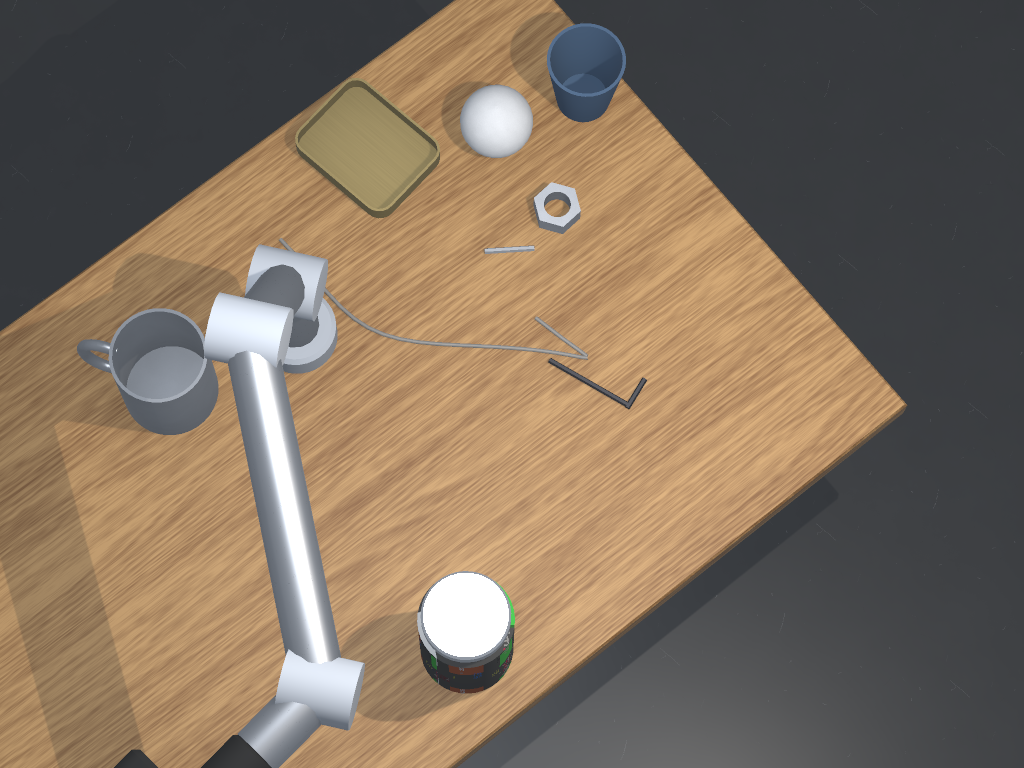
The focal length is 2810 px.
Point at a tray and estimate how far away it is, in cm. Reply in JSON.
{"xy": [367, 147], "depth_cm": 258.5}
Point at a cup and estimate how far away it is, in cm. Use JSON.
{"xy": [585, 70], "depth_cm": 260.2}
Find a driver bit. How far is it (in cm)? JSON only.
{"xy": [509, 249], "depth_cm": 255.7}
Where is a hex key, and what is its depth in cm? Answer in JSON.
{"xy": [600, 388], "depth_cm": 252.0}
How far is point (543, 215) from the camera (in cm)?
255.0
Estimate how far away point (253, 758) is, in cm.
215.9
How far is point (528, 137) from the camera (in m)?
2.557
